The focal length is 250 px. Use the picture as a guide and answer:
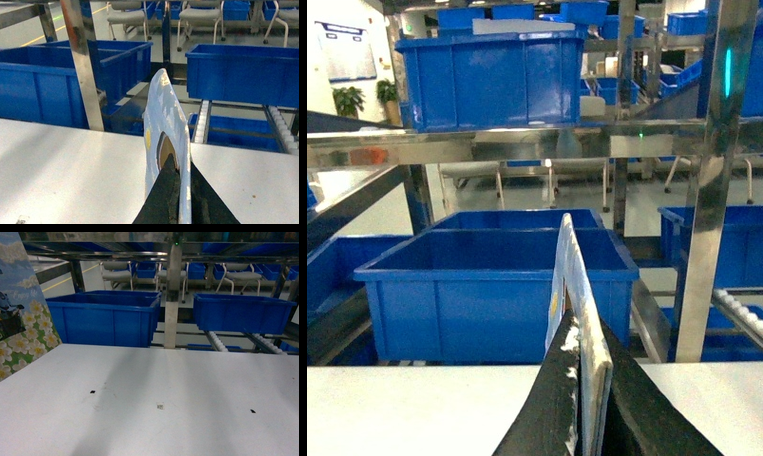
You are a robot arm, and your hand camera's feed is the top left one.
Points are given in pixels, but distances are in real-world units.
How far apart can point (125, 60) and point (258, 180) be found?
619 millimetres

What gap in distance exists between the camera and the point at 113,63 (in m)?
0.788

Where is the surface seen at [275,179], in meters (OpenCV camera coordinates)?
(0.215, 0.117, 0.423)

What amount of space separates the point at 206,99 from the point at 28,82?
0.594 m

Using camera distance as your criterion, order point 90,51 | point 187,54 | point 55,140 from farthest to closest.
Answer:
point 187,54 > point 55,140 > point 90,51

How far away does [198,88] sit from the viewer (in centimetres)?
91.0

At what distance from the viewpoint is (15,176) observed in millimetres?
471

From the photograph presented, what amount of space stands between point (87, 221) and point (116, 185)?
0.075 m

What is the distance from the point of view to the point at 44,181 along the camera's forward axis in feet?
1.501

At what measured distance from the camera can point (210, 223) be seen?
6.6 centimetres

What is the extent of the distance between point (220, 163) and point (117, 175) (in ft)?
0.635

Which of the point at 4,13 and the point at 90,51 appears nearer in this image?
the point at 90,51

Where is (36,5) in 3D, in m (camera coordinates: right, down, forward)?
(-0.576, -0.541, 1.249)

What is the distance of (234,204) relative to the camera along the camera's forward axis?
15.37 inches

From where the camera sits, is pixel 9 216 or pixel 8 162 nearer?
pixel 9 216

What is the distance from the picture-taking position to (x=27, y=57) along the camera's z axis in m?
1.030

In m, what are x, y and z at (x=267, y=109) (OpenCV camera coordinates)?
(0.413, -0.008, 0.860)

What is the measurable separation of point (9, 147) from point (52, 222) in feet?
0.784

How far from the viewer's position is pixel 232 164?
1.510ft

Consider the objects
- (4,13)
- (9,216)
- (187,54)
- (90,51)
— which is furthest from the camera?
(4,13)

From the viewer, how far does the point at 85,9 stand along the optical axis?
438 millimetres

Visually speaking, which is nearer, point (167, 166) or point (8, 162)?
point (167, 166)

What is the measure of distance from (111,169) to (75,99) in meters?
0.245
